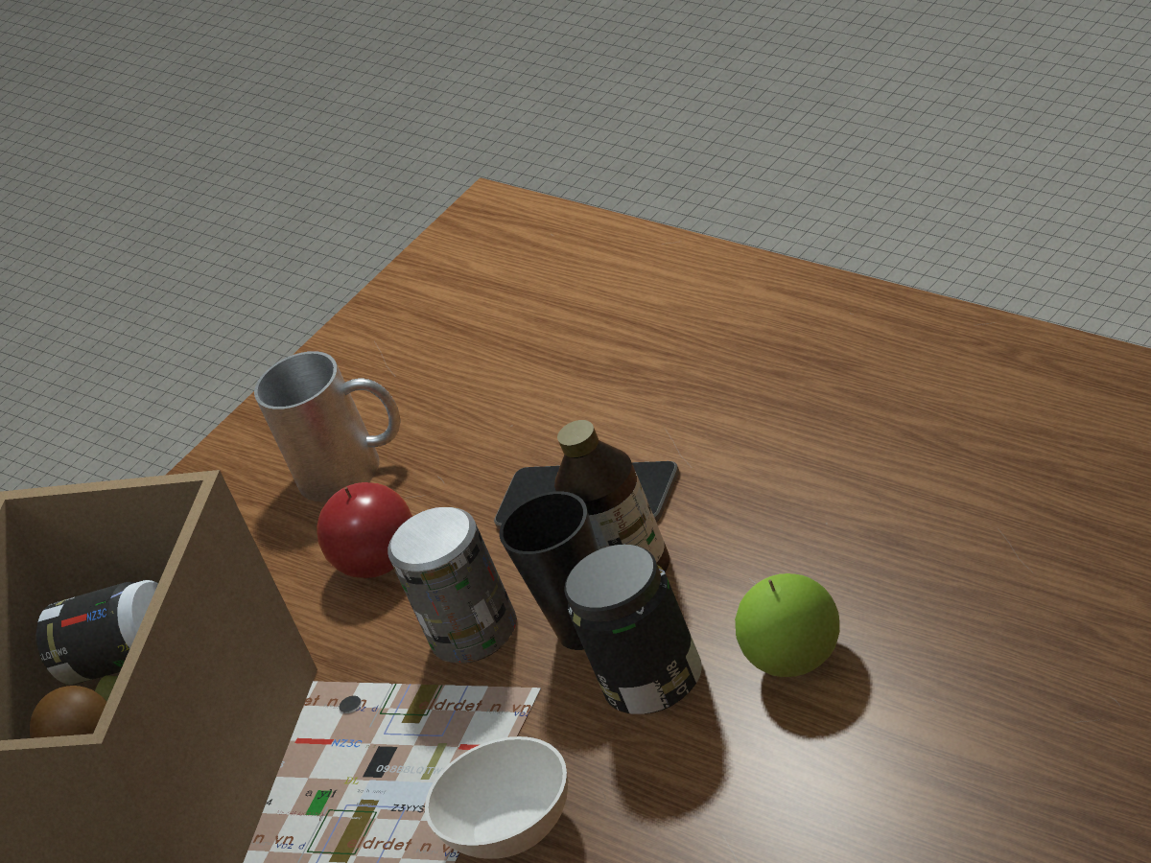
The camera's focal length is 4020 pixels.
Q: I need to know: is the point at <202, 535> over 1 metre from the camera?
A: Yes.
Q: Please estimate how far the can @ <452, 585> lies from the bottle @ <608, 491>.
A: 0.14 metres.
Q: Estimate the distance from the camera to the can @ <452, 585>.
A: 3.17 metres.
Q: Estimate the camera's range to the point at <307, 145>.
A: 5.48 metres.
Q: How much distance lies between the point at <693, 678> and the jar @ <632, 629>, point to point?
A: 0.08 metres.
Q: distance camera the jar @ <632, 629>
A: 3.05 metres.
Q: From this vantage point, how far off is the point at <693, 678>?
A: 3.11 metres.
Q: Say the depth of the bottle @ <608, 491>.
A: 3.17 metres.
